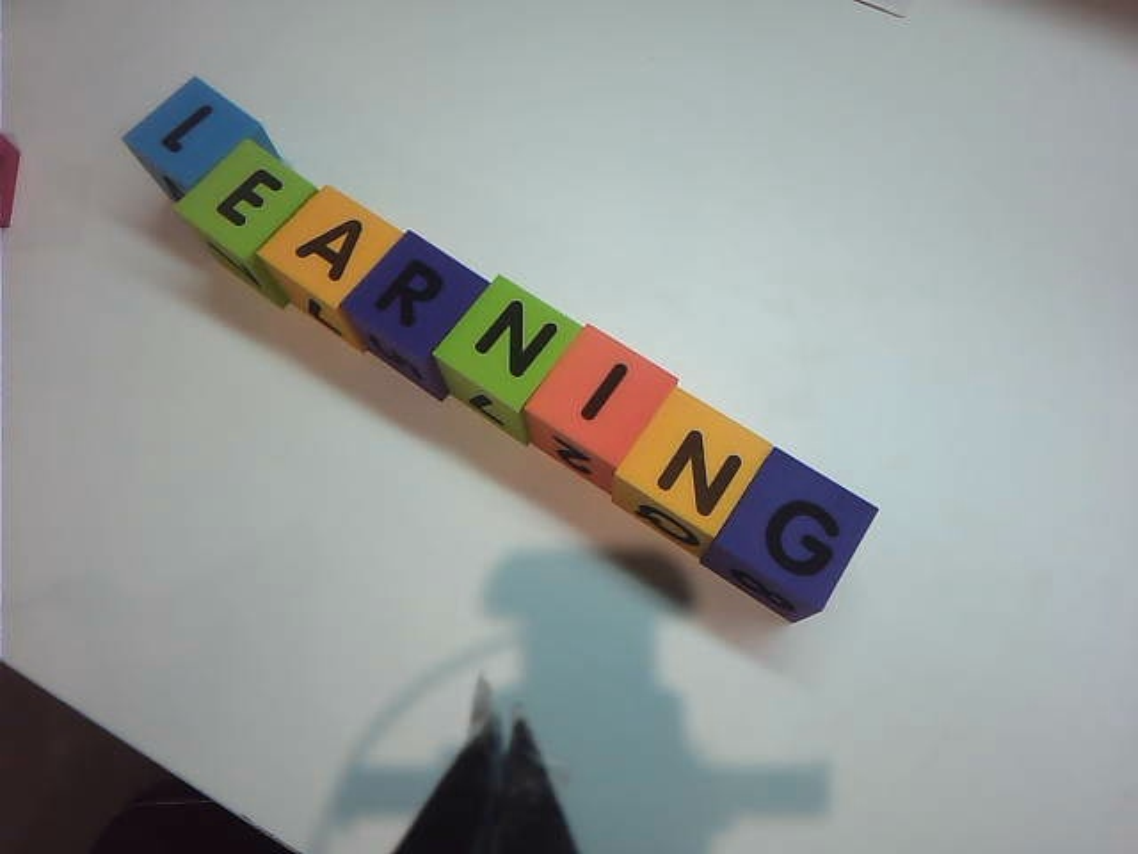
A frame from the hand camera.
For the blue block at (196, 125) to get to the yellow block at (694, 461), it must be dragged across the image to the right.
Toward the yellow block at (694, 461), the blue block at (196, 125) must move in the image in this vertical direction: down.
